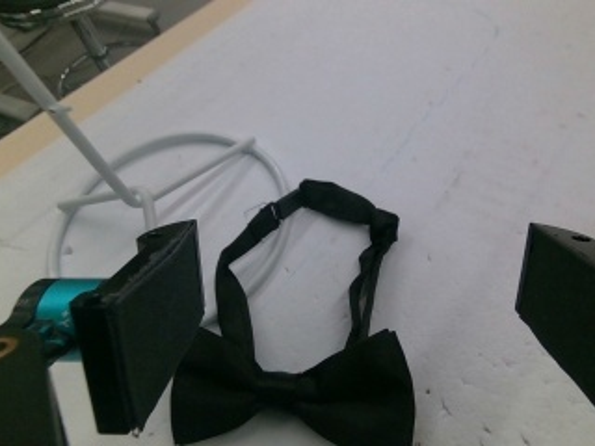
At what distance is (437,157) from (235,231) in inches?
4.92

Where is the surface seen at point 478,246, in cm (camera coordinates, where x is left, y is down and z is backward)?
(-9.1, 1.2, -19.8)

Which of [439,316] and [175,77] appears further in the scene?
[175,77]

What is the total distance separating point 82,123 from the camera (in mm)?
299

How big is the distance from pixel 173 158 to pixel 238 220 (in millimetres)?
71

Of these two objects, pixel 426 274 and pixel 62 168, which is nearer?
pixel 426 274

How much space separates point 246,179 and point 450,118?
0.438 feet

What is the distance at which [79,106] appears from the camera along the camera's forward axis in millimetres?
341

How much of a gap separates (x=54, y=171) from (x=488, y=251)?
27.1 cm

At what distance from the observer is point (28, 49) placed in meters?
1.654

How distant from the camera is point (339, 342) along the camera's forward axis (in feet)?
0.600

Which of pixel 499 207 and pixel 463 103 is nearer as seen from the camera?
pixel 499 207

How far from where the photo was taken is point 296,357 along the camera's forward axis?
18.2 cm

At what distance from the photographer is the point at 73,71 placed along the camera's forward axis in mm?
1360

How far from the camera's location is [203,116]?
0.284 m

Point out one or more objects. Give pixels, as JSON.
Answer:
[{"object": "black bow tie", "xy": [298, 391]}]

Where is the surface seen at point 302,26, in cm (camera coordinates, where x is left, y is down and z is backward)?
(-0.4, -16.0, -32.8)

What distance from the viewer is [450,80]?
26.8cm
